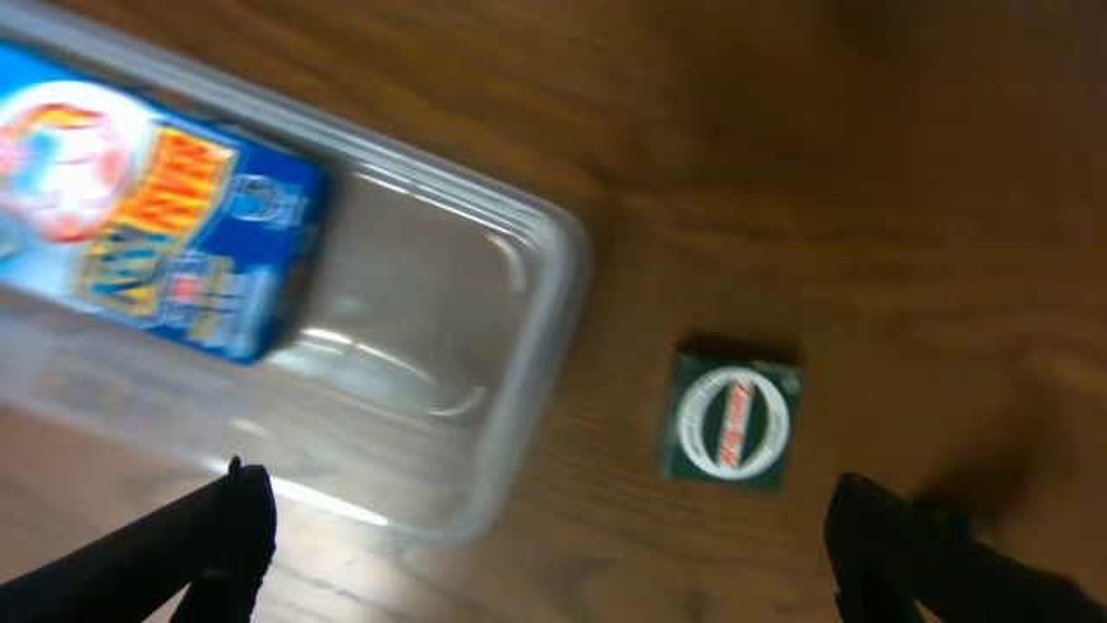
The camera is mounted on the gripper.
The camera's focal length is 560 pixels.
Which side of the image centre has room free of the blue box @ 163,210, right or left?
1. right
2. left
1
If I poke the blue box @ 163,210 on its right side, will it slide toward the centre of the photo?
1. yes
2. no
2
